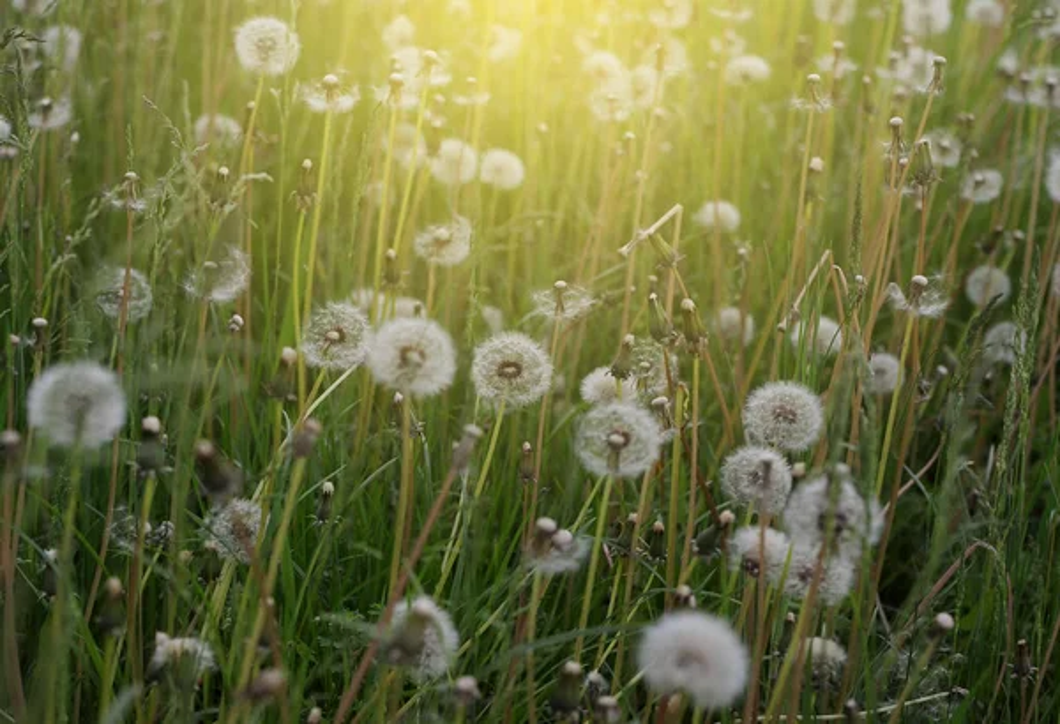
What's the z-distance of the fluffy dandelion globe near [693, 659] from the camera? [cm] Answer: Approx. 73.2 cm.
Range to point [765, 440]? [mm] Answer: Approx. 967 mm.
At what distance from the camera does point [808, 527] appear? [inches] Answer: Approx. 32.3 in.
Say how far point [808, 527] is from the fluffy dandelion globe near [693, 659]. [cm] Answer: Approx. 11.5 cm.
